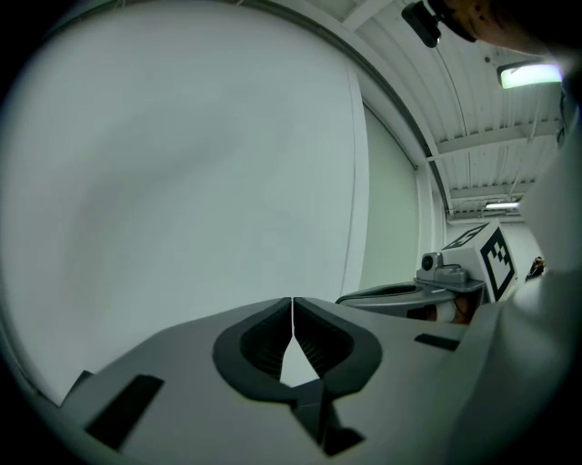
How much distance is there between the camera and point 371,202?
772 mm

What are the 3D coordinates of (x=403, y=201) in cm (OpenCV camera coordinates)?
(107.6, -30.0, 109.6)

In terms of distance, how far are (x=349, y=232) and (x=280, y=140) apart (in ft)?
1.11

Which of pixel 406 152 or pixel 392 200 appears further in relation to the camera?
pixel 406 152

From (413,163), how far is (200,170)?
2.35 metres

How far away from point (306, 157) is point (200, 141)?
266mm

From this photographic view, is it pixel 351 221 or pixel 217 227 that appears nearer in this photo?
pixel 217 227

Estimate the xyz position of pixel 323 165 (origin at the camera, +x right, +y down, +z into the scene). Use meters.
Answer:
(0.093, -0.197, 0.377)

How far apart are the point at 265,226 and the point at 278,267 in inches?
3.88

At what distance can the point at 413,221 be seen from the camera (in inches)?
49.33

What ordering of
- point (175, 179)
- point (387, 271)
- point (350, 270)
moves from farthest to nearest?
1. point (387, 271)
2. point (350, 270)
3. point (175, 179)

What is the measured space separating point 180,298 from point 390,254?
119.9 centimetres

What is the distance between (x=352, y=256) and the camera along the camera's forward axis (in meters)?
0.42

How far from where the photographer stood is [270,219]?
30.3cm

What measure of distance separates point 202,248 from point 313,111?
51.8 cm

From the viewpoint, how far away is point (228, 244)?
26.2cm

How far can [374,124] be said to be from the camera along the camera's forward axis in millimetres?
924

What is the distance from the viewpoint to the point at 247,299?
276 mm

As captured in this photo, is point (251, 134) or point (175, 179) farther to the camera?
point (251, 134)

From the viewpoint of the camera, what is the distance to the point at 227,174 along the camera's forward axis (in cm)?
26.0

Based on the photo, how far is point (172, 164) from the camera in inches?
8.12

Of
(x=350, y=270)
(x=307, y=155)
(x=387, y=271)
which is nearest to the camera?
(x=307, y=155)

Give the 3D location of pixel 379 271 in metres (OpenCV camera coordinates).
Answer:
(0.597, 0.266, 0.821)
